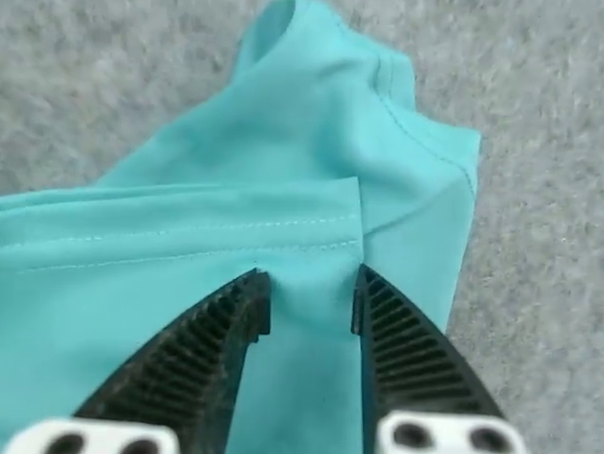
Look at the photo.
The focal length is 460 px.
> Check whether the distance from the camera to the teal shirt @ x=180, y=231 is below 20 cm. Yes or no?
yes
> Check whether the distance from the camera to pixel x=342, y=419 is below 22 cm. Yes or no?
yes
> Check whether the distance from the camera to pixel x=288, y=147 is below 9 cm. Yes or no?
no
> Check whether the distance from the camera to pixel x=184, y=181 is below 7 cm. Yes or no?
no
